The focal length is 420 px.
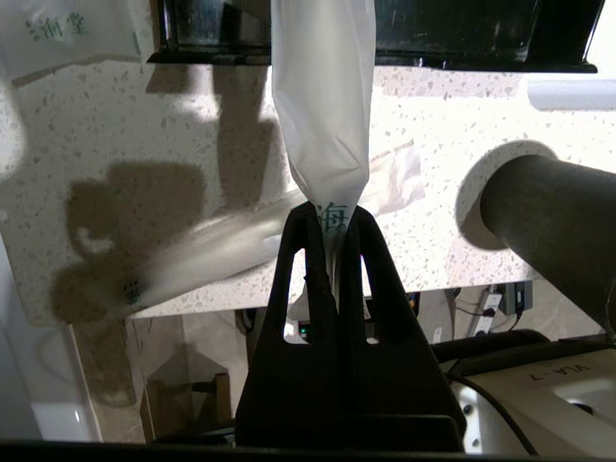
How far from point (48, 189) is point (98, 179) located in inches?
1.08

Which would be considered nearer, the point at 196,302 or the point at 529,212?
the point at 529,212

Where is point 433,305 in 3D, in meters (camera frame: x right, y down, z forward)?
(0.363, 0.215, 1.221)

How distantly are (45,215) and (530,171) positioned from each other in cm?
28.8

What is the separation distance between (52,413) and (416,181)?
0.587m

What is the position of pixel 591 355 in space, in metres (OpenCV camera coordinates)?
(0.297, 0.131, 0.441)

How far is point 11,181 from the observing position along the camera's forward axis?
8.61 inches

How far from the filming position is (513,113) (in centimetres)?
26.8

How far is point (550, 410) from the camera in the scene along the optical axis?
0.346 m

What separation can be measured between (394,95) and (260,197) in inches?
3.91

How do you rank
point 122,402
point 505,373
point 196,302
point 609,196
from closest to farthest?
point 609,196 → point 196,302 → point 505,373 → point 122,402

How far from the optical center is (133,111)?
21.9 cm

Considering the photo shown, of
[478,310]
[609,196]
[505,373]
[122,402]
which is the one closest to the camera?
[609,196]

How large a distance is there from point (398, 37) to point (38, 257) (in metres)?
0.237

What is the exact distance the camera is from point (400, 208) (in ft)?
0.899

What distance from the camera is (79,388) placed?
572 mm

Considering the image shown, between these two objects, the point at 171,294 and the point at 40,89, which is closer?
the point at 40,89

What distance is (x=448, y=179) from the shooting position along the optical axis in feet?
0.911

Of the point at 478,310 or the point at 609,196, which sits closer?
the point at 609,196

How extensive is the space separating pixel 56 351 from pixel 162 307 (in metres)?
0.373

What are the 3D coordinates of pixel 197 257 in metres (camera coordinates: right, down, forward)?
(-0.068, 0.016, 0.253)

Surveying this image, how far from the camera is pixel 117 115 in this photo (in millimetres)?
218

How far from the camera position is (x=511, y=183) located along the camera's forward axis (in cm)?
26.3
